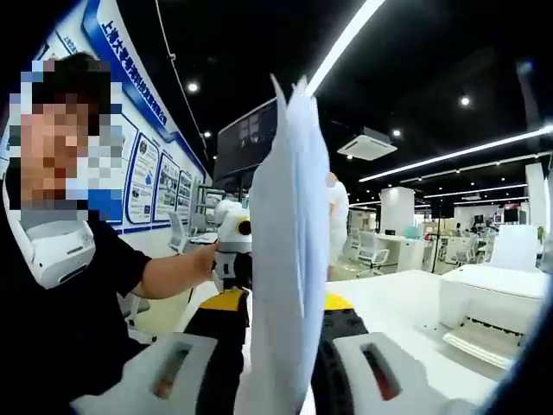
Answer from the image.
### From where this photo was taken, how far away is the surface at (377,251)? Roughly is fine.
Roughly 2.9 m

### With the surface at (334,345) as zero, what's the depth of the surface at (356,186)? Roughly is fine.
Roughly 5.1 m

### Looking at this photo, what's the depth of the surface at (416,198)? Roughly is fine.
Roughly 5.0 m

### Please tell me whether the surface at (193,181) or the surface at (357,136) is farther from the camera.
The surface at (193,181)

### distance camera the surface at (189,87)
Roughly is fine.
Roughly 2.2 m

### Distance between the surface at (189,87) and the surface at (416,198) please
Roughly is fine.
Roughly 7.1 m

